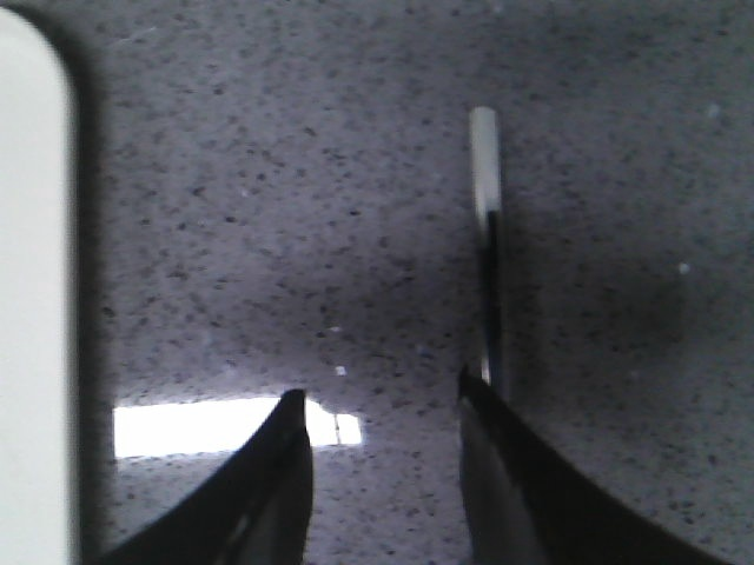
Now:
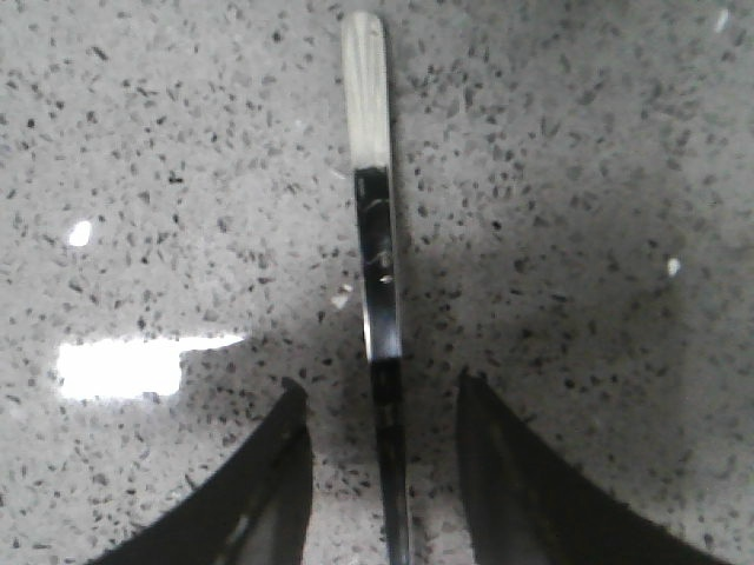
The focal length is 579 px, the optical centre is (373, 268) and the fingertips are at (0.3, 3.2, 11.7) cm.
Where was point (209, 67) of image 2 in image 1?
[381, 140]
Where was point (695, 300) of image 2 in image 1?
[699, 290]
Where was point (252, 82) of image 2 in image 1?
[408, 150]
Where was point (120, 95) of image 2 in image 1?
[322, 158]
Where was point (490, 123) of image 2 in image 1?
[563, 174]
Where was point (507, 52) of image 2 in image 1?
[575, 130]
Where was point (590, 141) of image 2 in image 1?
[629, 186]
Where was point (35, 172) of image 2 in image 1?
[262, 208]
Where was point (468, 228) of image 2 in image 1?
[547, 243]
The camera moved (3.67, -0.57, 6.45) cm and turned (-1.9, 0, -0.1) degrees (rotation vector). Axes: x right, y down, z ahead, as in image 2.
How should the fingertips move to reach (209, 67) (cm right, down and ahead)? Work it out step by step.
Same point in image 1: (381, 140)
Lens distortion: small
With the camera's turn undone = (381, 140) rotated by (1.9, 0, 0.1) degrees = (381, 120)
Disparity in x = 381 − 209 = 172 px
Pixels from centre = 381 − 373 = 8 px
Depth = (focal length × move right − pixels from centre × move ahead) ÷ disparity = (579 × 3.67 − 8 × 6.45) ÷ 172 = (2124.93 − 51.6) ÷ 172 = 2073.33 ÷ 172 = 12.1 cm
Right of the camera = (x − centre x) × depth ÷ focal length = (209 − 373) × 12.1 ÷ 579 = -3.4 cm
Down from the camera = (y − centre y) × depth ÷ focal length = (67 − 268) × 12.1 ÷ 579 = -4.2 cm
Offset = (right, down, depth) − fingertips = (-3.4, -4.2, 12.1) − (0.3, 3.2, 11.7) = (-3.7, -7.4, 0.4) cm
Between the fingers? no
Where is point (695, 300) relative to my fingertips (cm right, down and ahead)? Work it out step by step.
Same point in image 1: (699, 290)
Lens distortion: small
With the camera's turn undone = (699, 290) rotated by (1.9, 0, 0.1) degrees = (699, 271)
Disparity in y = 271 − 300 = -29 px
Pixels from centre = 271 − 268 = 3 px
Depth = (focal length × move down − pixels from centre × move ahead) ÷ disparity = (579 × (-0.57) − 3 × 6.45) ÷ (-29) = (-330.03 − 19.35) ÷ (-29) = -349.38 ÷ (-29) = 12.0 cm
Right of the camera = (x − centre x) × depth ÷ focal length = (695 − 373) × 12.0 ÷ 579 = 6.7 cm
Down from the camera = (y − centre y) × depth ÷ focal length = (300 − 268) × 12.0 ÷ 579 = 0.7 cm
Offset = (right, down, depth) − fingertips = (6.7, 0.7, 12.0) − (0.3, 3.2, 11.7) = (6.4, -2.5, 0.3) cm
Between the fingers? no
